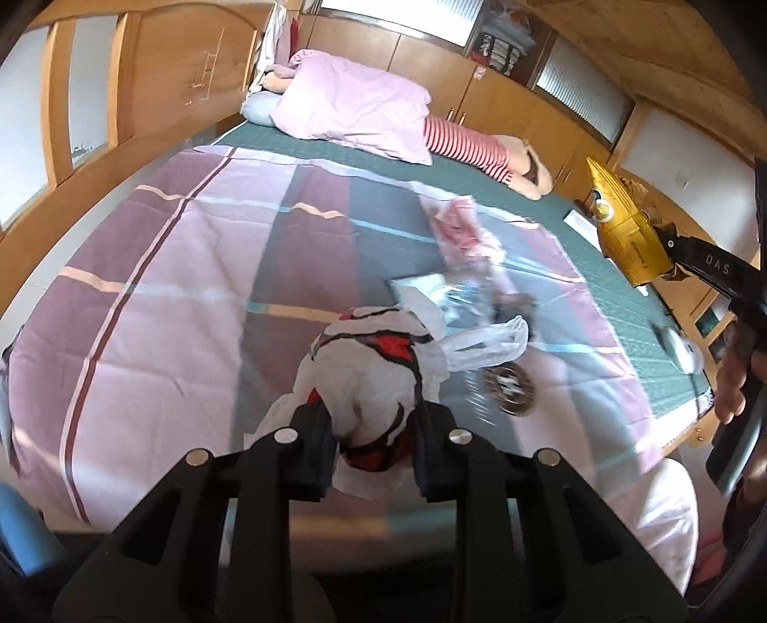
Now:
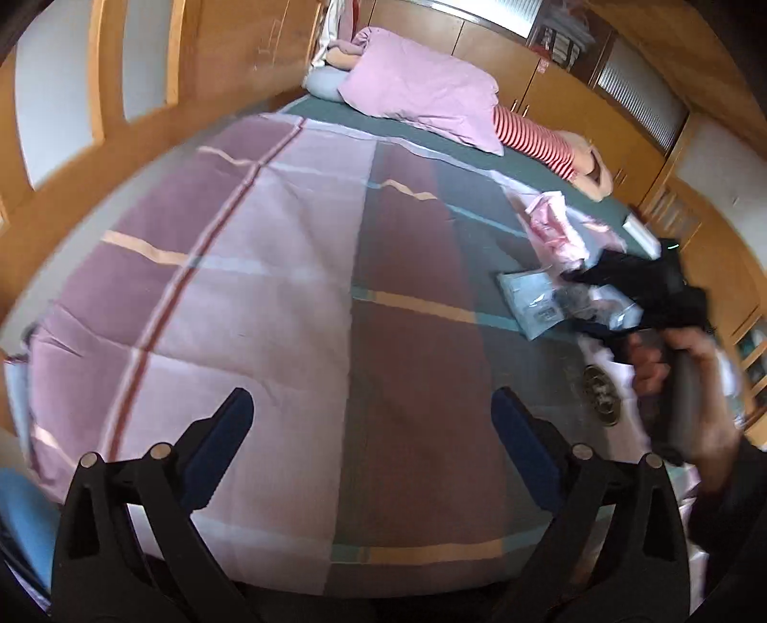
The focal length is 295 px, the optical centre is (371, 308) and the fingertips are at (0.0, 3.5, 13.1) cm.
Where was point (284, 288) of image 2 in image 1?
[195, 306]
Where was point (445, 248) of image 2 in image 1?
[343, 261]
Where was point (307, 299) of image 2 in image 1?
[212, 314]
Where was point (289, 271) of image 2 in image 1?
[200, 292]
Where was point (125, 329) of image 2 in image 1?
[79, 345]
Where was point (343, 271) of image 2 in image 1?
[244, 289]
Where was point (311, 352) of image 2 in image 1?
[212, 357]
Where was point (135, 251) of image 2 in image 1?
[86, 282]
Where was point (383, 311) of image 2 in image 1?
[275, 321]
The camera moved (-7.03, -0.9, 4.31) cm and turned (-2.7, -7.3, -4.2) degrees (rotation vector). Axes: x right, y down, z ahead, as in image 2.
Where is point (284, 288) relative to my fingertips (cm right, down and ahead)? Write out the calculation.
Same point in image 1: (195, 306)
Lens distortion: too large to triangulate
Depth ≈ 23.7 cm
Right of the camera ≈ -7.2 cm
Down from the camera ≈ -1.6 cm
Offset = (right, down, depth) − fingertips = (-7.2, -1.6, 23.7) − (0.0, 3.5, 13.1) = (-7.2, -5.1, 10.6) cm
Would the fingertips close on that exact spot? no
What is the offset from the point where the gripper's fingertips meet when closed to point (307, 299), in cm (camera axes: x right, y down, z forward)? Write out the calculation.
Same point in image 1: (212, 314)
Lens distortion: too large to triangulate
Depth ≈ 23.5 cm
Right of the camera = (x − centre x) × depth ÷ focal length = (307 − 371) × 23.5 ÷ 295 = -5.1 cm
Down from the camera = (y − centre y) × depth ÷ focal length = (299 − 308) × 23.5 ÷ 295 = -0.7 cm
Offset = (right, down, depth) − fingertips = (-5.1, -0.7, 23.5) − (0.0, 3.5, 13.1) = (-5.1, -4.2, 10.4) cm
Would the fingertips close on that exact spot? no
